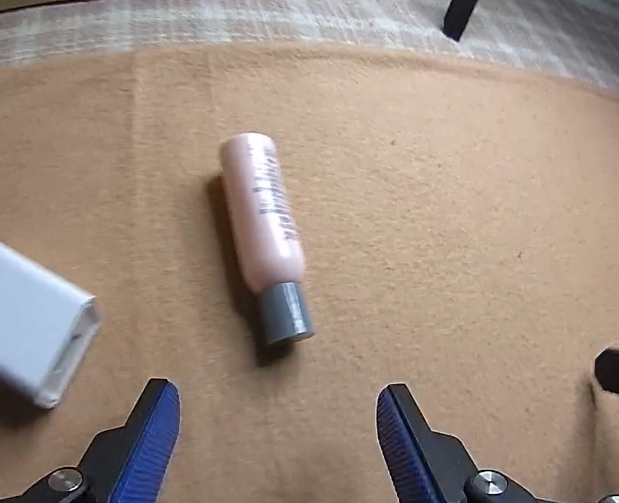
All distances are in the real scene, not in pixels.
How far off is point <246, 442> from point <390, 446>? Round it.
approx. 5cm
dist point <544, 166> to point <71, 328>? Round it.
approx. 23cm
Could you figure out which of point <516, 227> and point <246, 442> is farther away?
point <516, 227>
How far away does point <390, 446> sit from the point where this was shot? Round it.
approx. 11cm
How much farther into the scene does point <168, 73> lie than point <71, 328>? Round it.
approx. 7cm
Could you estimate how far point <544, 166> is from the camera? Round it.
approx. 22cm
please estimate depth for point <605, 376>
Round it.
approx. 16cm
